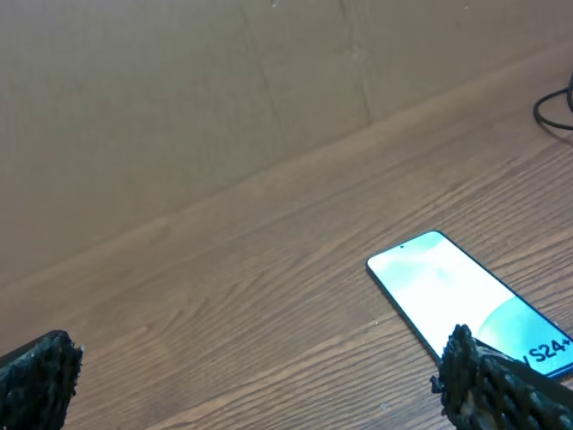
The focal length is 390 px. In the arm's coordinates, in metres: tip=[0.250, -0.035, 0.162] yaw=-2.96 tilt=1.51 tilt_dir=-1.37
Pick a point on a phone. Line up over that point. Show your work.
Phone: pixel (445, 293)
Spot straight below the gripper: below the image
Offset right in the image: about 0.093 m
Offset up in the image: about 0.163 m
Image right, in the arm's axes = (cos(yaw), sin(yaw)) = (cos(-2.96), sin(-2.96)) = (-0.984, -0.181)
Image up, in the arm's axes = (-sin(yaw), cos(yaw)) = (0.181, -0.984)
Move = offset right * image right + offset up * image up = 0.093 * (-0.984, -0.181) + 0.163 * (0.181, -0.984) = (-0.062, -0.177) m
Target = tip + move = (0.250, -0.035) + (-0.062, -0.177) = (0.188, -0.212) m
Length of the move = sqrt((-0.062)^2 + (-0.177)^2) = 0.188 m
Lined up before the move (within 0.02 m)? 0.188 >= 0.02, so no
